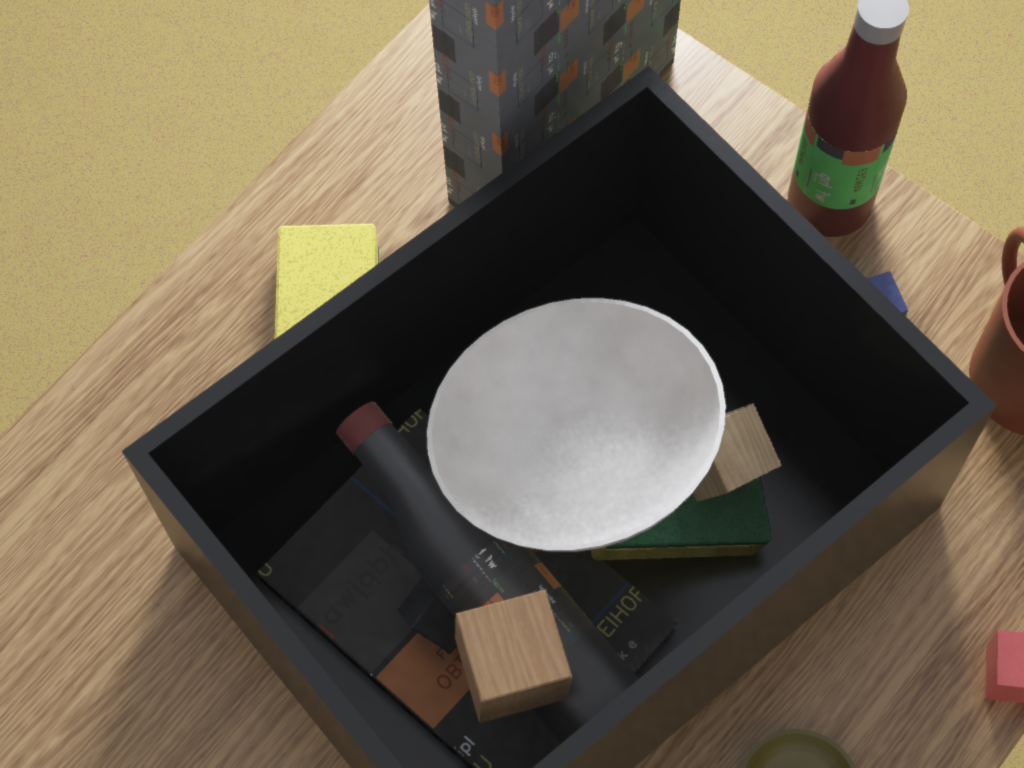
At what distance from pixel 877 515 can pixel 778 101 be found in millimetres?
394

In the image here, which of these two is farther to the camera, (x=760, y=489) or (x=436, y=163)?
(x=436, y=163)

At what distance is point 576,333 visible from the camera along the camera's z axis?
45.96 inches

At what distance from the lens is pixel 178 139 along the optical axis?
231.9cm

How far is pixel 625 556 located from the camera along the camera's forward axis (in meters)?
1.189

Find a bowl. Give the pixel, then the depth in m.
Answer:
(576, 424), 1.158 m

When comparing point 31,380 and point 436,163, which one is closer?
point 436,163

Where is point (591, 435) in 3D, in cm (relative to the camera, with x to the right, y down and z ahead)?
(4.8, 3.1, 115.2)

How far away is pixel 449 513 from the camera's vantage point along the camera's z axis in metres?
1.111

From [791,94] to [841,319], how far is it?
4.019 feet

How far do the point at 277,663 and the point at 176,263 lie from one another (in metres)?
0.330

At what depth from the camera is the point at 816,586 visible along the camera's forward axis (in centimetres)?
113.0

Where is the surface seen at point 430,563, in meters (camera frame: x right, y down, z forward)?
(-0.048, 0.105, 1.111)

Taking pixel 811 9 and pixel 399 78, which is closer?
pixel 399 78

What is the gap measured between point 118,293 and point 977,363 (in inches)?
49.33

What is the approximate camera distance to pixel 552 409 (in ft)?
3.830

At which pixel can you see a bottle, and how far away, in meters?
[851, 123], 1.189 meters

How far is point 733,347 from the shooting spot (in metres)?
1.284

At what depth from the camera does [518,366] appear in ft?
3.834
